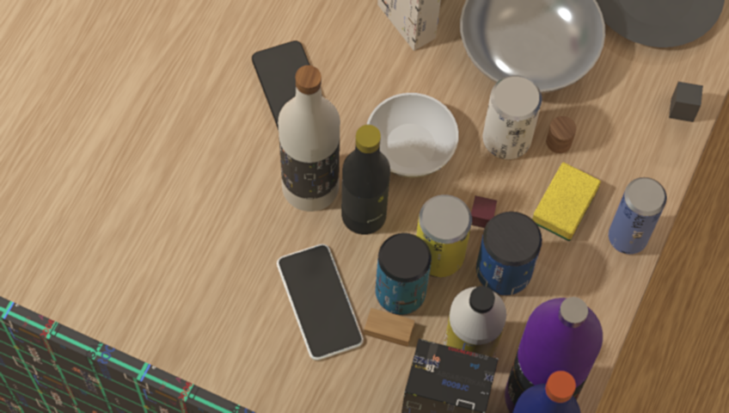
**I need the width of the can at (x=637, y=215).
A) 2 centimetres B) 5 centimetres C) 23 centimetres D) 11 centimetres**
B

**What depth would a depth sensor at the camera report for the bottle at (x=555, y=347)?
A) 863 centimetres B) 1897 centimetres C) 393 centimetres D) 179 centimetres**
D

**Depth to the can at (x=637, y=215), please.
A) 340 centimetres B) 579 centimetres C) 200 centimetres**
C

